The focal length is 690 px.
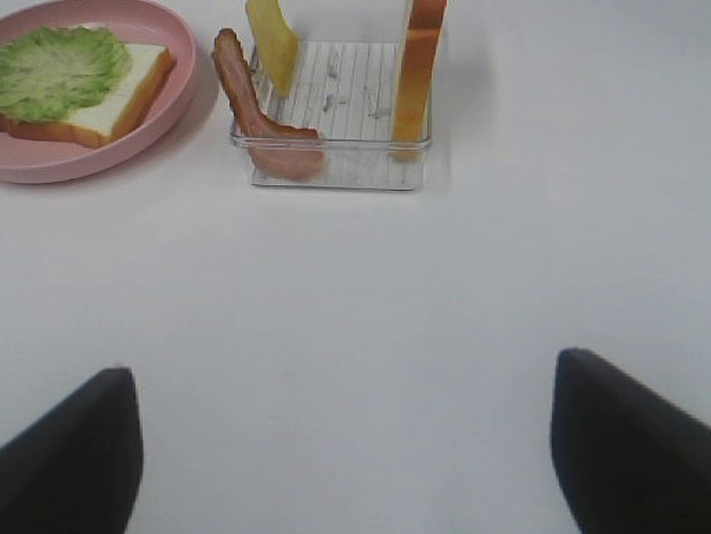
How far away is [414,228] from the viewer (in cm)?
45.5

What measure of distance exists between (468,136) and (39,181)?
0.306 m

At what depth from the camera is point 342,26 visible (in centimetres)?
57.7

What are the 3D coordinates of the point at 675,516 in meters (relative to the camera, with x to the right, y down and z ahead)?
(0.038, 0.029, 0.086)

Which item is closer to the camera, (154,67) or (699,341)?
(699,341)

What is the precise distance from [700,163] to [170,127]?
382mm

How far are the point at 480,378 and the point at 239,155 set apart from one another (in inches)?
8.36

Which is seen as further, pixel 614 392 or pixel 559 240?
pixel 559 240

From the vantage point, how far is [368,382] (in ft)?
1.273

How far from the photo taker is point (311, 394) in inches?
15.13

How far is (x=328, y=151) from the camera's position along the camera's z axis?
455 millimetres

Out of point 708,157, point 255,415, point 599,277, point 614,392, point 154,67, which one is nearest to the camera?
point 614,392

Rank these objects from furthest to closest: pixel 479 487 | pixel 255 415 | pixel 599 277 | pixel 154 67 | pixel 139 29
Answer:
pixel 139 29 > pixel 154 67 > pixel 599 277 > pixel 255 415 > pixel 479 487

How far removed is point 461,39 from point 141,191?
294 mm

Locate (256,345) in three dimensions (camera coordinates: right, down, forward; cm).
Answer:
(-5.8, 4.5, 40.4)

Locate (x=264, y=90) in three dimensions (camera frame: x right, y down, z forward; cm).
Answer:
(-6.8, -13.3, 51.1)

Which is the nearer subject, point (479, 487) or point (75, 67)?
point (479, 487)

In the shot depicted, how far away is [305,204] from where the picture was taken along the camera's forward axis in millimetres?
470

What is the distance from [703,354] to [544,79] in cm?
25.1

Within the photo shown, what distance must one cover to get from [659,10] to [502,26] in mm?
136

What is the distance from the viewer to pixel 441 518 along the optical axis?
1.129ft

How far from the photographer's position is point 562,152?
495 mm

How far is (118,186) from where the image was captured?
1.591 ft
